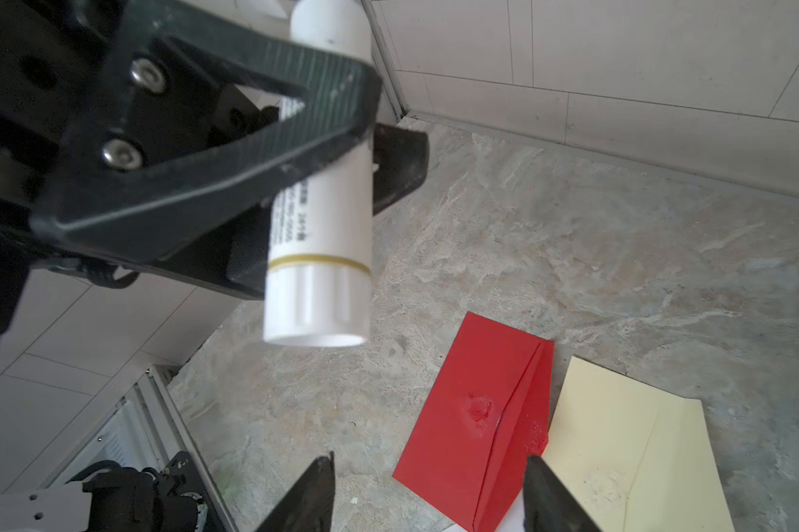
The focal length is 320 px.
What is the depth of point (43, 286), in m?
0.477
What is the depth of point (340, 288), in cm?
7.3
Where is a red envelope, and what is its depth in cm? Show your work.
Position in the image: (465, 428)
Edges: (426, 399), (542, 453)
Apparent span = sqrt((542 - 426)^2 + (453 - 399)^2) = 128 px
Physical span: about 14.8 cm
Distance from the camera = focal length * physical span / apparent span = 320 * 14.8 / 128 = 37.0 cm
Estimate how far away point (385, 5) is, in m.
0.603
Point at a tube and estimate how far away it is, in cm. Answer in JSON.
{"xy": [320, 279], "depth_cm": 7.2}
